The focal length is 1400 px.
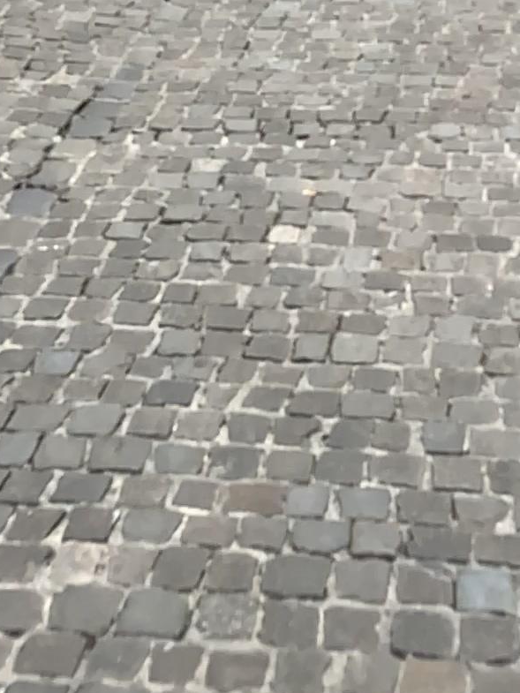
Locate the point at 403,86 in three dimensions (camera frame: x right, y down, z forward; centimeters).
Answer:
(43, -78, 416)

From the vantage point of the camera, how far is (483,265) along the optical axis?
10.4 ft

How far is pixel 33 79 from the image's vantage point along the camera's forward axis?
14.0 feet

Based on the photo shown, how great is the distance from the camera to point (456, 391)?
2709 millimetres

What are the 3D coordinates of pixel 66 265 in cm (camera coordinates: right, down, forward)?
(-44, -19, 323)

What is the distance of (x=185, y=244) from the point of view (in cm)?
330

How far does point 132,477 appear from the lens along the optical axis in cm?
252

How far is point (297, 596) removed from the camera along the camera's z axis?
2218 mm

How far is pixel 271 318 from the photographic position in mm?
2989

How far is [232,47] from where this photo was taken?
14.7ft

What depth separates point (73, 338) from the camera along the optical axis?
2946 millimetres

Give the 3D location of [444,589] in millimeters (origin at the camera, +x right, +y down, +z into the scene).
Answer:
(288, 378, 2216)
